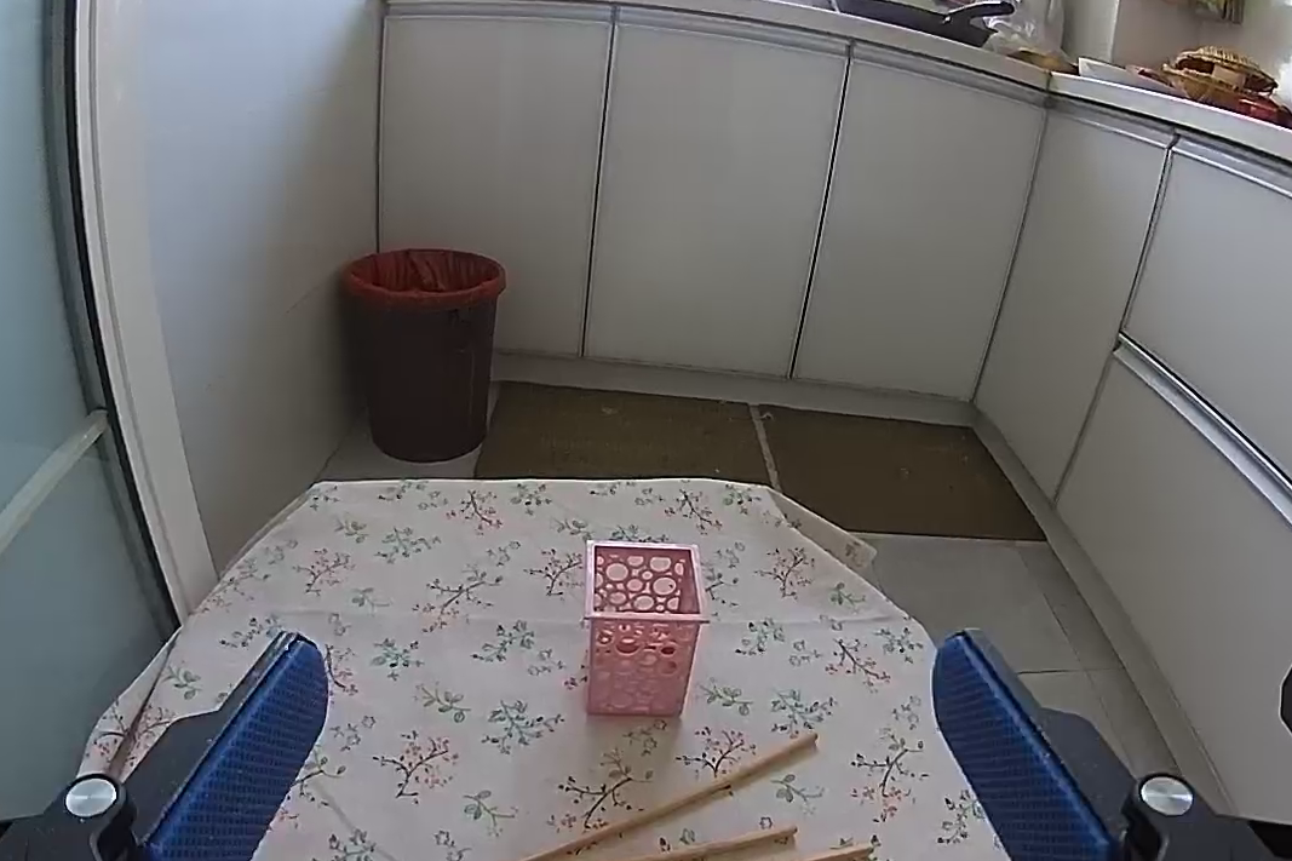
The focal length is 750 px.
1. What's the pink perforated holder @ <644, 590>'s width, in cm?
7.1 cm
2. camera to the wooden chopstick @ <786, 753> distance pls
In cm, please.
47.8 cm
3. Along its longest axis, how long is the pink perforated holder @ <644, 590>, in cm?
12.2 cm
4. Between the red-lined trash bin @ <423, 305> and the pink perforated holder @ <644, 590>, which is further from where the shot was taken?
the red-lined trash bin
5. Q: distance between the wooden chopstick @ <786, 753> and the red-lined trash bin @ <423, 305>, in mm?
822 mm
